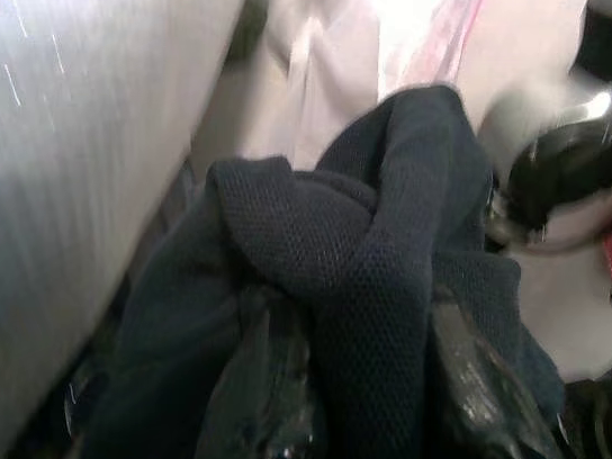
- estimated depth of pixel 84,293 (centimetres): 21
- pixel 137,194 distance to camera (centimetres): 22
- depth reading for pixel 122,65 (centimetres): 17
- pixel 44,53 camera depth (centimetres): 13
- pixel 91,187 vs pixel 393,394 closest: pixel 393,394
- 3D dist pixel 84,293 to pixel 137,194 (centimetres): 5
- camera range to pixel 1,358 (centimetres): 18
